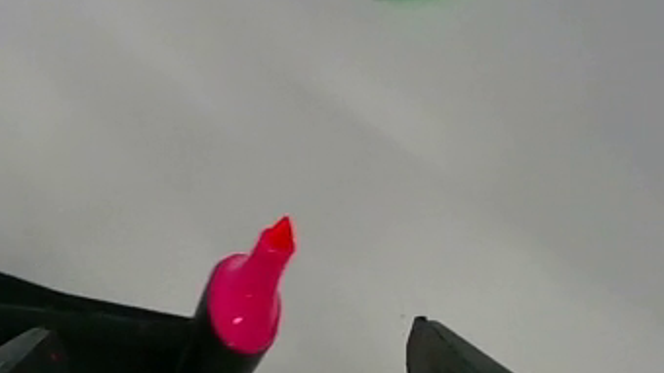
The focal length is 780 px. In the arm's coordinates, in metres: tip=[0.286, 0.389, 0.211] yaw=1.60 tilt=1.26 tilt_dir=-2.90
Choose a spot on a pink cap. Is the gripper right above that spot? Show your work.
Pink cap: at (243, 293)
Going straight down, the gripper lands at: (267, 350)
Offset right in the image ~ -0.001 m
Offset up in the image ~ 0.011 m
Image right, in the arm's axes = (cos(yaw), sin(yaw)) = (cos(1.60), sin(1.60)) = (-0.029, 1.000)
Image up, in the arm's axes = (-sin(yaw), cos(yaw)) = (-1.000, -0.029)
Move = offset right * image right + offset up * image up = -0.001 * (-0.029, 1.000) + 0.011 * (-1.000, -0.029) = (-0.011, -0.001) m
Target = tip + move = (0.286, 0.389) + (-0.011, -0.001) = (0.275, 0.388) m
Length of the move = sqrt((-0.011)**2 + (-0.001)**2) = 0.011 m
Lined up (within 0.02 m)? 0.011 < 0.02, so yes
